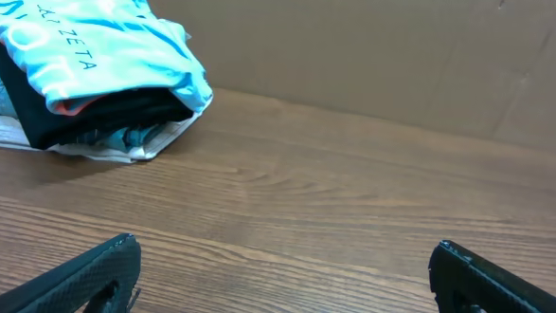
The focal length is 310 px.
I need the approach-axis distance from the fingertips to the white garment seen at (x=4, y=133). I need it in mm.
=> 266 millimetres
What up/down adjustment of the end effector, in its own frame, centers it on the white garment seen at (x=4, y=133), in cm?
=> down 8.0 centimetres
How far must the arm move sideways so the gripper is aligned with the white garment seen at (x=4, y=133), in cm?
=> left 34.5 centimetres
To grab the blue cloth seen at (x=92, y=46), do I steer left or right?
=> left
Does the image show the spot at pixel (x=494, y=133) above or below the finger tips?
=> above
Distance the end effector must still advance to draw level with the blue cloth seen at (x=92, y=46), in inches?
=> 10.3 inches
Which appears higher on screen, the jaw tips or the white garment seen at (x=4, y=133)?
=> the white garment seen at (x=4, y=133)
